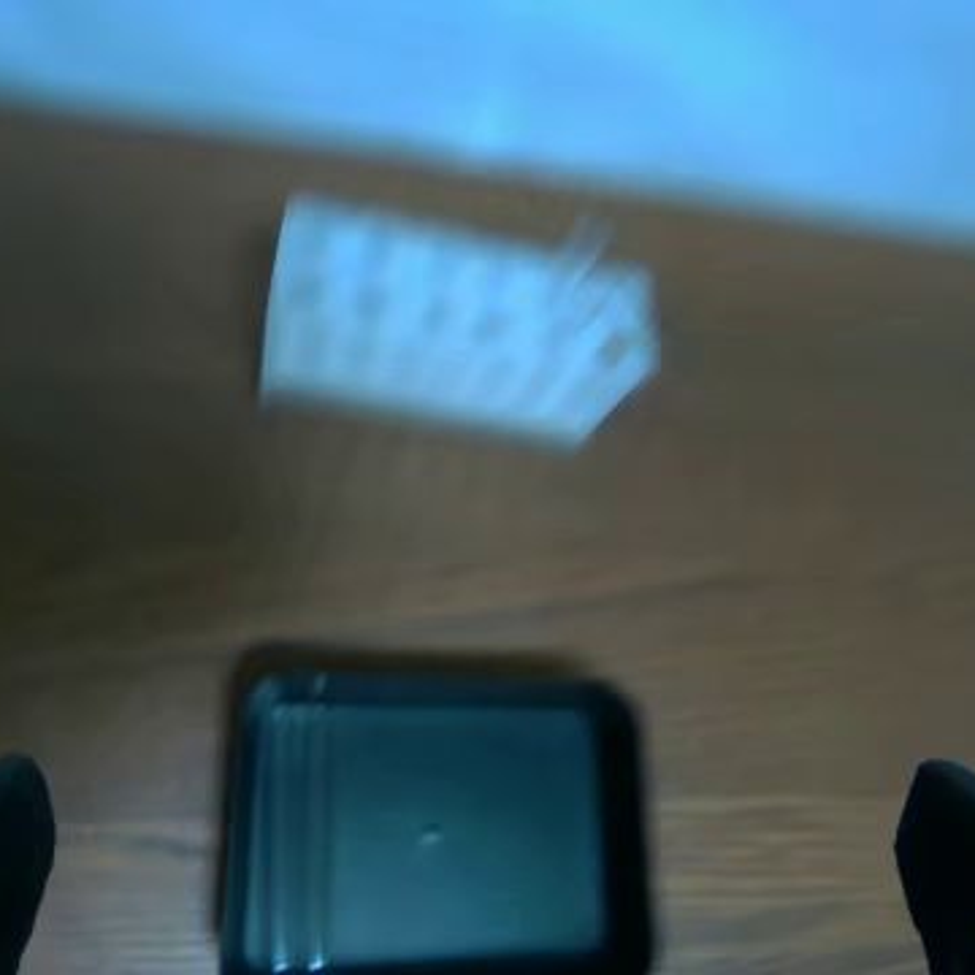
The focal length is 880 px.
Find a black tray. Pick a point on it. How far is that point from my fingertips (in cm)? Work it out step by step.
Where the fingertips would meet: at (470, 814), depth ≈ 9.6 cm
Black tray: at (437, 794), depth ≈ 40.9 cm
Ahead = object depth - fingertip depth = 40.9 - 9.6 = 31.3 cm
Right of the fingertips ≈ -1.5 cm
Down from the fingertips ≈ 10.6 cm
Straight-line distance = √(ahead² + right² + down²) = √(31.3² + (-1.5)² + 10.6²) = 33.1 cm
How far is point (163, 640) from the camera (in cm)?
40.3
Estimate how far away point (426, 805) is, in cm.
40.5
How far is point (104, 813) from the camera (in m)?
0.373
